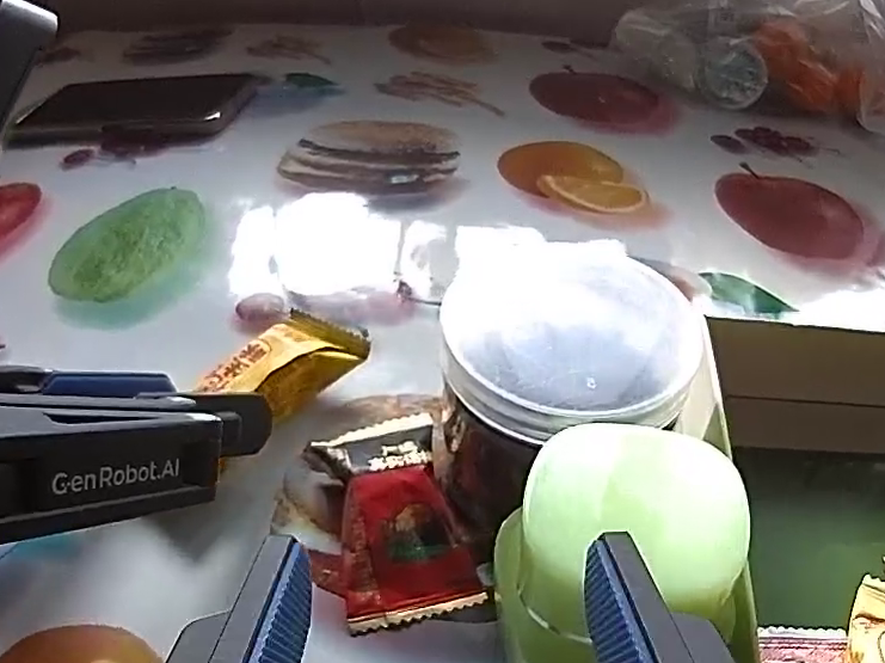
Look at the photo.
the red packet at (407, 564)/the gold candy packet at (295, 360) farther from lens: The gold candy packet.
